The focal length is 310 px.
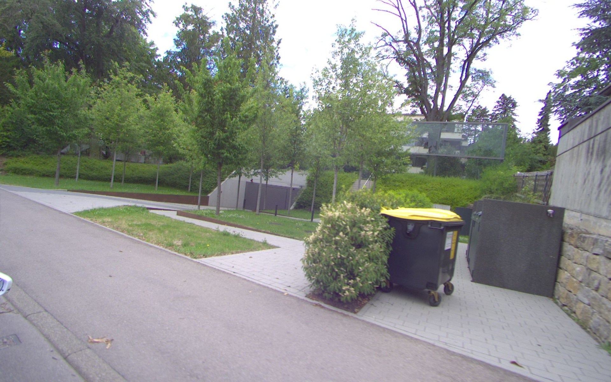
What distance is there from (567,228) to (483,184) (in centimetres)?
1139

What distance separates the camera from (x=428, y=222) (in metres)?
4.46

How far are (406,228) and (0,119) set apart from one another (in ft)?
92.9

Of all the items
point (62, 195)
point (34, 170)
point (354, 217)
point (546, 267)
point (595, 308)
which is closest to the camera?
point (354, 217)

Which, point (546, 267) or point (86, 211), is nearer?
point (546, 267)

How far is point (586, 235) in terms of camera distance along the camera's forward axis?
4.94m

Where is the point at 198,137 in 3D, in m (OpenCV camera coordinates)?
(-3.91, -2.15, 11.28)

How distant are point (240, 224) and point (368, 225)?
7.39 m

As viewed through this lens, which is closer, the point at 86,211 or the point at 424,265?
the point at 424,265

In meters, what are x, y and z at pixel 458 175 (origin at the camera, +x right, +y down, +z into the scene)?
(10.91, -1.69, 22.63)

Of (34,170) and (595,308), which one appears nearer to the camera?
(595,308)

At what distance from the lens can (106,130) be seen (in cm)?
1817

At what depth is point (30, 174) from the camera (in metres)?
21.1

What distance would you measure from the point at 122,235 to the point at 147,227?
108 cm

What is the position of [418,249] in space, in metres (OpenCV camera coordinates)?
(1.60, 0.68, 4.49)

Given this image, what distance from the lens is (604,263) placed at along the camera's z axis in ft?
13.7

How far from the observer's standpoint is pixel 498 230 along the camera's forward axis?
20.2ft

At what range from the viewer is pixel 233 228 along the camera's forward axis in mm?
10613

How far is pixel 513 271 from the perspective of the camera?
6.04 metres

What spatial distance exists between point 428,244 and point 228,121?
8519mm

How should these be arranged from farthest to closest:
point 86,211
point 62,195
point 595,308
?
1. point 62,195
2. point 86,211
3. point 595,308

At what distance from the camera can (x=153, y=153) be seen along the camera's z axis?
83.5ft

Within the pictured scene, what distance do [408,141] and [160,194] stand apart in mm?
15570
